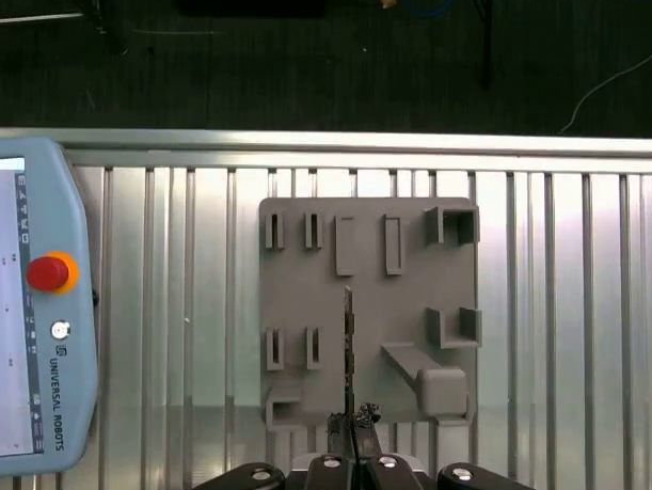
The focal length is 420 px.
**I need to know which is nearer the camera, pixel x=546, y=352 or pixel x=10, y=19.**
pixel x=546, y=352

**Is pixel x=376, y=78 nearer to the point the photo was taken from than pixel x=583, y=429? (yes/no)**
no

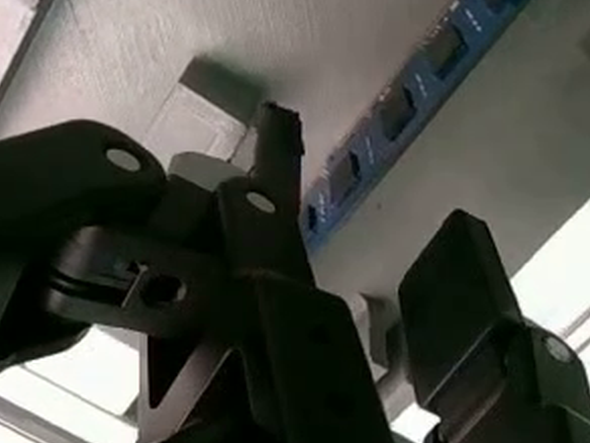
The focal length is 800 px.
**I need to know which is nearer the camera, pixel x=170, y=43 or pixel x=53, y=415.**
pixel x=170, y=43

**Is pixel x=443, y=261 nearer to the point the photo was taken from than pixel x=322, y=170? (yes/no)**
yes

